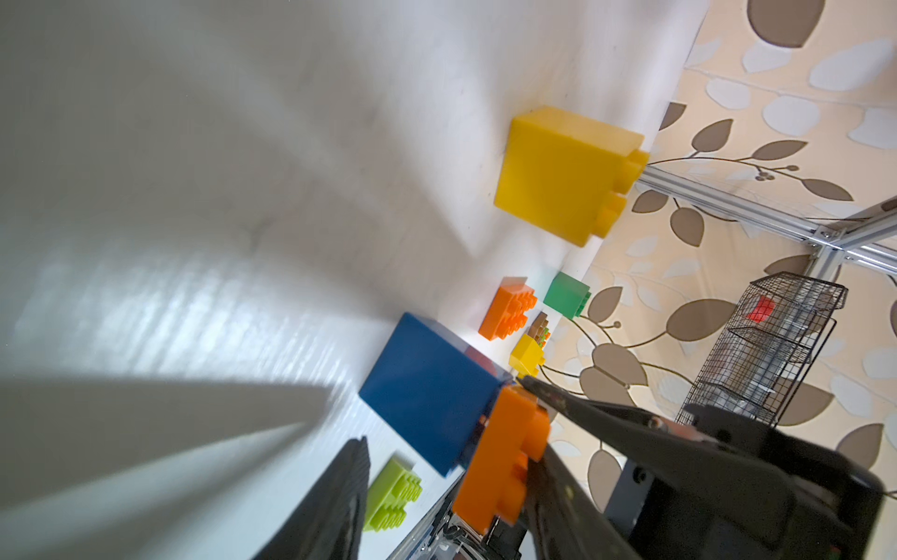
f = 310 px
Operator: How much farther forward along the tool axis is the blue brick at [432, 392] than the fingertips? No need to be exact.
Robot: About 1cm.
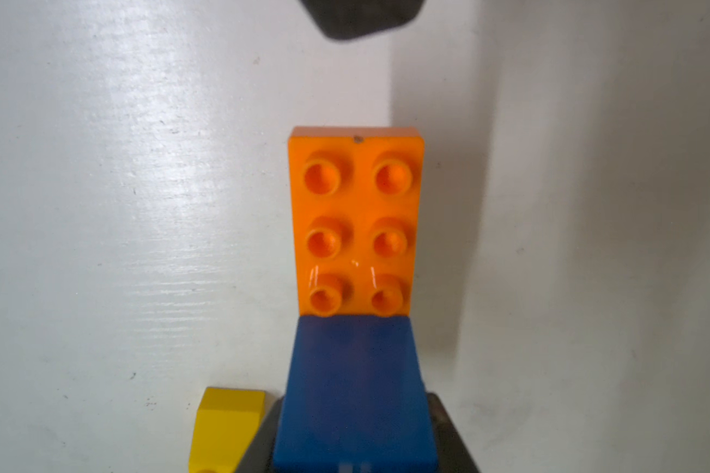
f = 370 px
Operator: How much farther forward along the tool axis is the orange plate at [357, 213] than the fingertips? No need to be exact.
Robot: About 2cm.
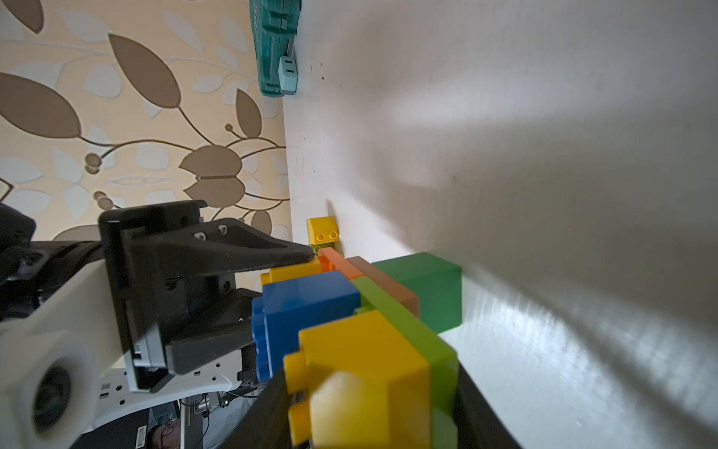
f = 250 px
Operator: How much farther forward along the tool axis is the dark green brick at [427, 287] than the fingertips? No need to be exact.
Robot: About 4cm.
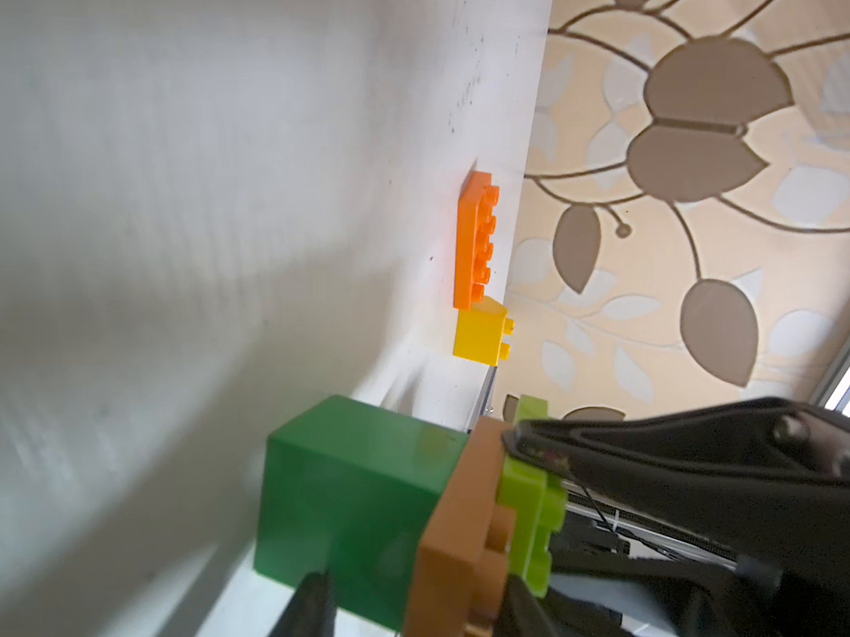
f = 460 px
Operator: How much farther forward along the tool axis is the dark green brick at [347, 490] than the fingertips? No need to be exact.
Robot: About 1cm.
